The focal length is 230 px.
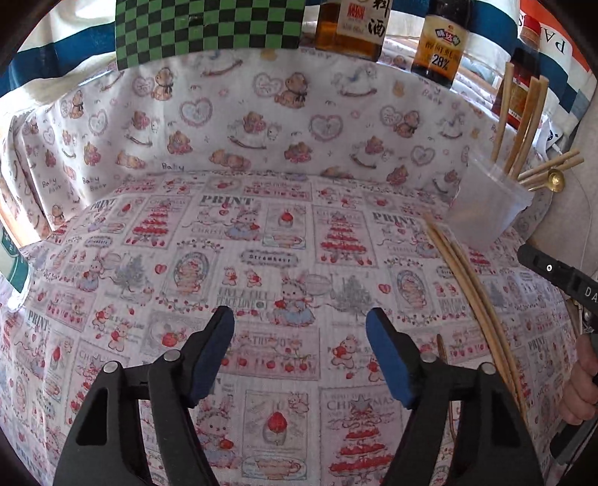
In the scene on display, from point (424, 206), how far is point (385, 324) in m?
0.225

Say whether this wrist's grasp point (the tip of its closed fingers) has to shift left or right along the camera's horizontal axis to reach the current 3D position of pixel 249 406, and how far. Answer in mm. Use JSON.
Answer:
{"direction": "left", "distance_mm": 27}

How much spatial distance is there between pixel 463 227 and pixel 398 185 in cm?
10.4

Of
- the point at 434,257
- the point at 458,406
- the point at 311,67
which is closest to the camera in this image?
the point at 458,406

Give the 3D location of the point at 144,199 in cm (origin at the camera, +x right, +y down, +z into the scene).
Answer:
(-17.0, -5.6, 20.8)

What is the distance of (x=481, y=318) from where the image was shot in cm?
15.5

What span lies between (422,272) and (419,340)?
6.8 cm

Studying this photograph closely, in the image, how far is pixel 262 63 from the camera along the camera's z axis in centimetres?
15.7

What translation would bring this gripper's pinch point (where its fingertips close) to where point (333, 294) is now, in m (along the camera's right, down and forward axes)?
(0.026, -0.003, 0.033)

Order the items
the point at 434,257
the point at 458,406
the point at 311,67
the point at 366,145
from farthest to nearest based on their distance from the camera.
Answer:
the point at 366,145
the point at 434,257
the point at 311,67
the point at 458,406

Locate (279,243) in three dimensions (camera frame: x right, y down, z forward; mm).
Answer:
(-15, -5, 189)

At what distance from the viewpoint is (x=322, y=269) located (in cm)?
17.7

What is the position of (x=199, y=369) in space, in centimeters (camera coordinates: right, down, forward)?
(-3.5, 4.3, 6.8)

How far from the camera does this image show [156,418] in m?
0.042

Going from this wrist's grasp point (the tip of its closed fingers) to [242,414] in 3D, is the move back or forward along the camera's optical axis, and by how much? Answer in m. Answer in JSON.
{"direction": "back", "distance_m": 0.028}

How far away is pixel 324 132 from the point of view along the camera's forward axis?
21.7cm

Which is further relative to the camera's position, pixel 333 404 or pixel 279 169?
pixel 279 169

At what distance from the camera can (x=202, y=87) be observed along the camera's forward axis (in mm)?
166

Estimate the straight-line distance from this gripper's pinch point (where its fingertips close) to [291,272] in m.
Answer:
0.045

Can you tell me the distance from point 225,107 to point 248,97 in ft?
0.081

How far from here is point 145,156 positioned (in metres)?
0.213

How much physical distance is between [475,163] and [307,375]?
0.254 meters

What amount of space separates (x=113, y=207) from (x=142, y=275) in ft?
0.396

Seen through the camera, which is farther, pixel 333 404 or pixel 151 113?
pixel 151 113

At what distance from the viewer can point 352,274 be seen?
0.581ft

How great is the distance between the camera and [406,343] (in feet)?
0.262

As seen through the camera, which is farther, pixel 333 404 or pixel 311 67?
pixel 311 67
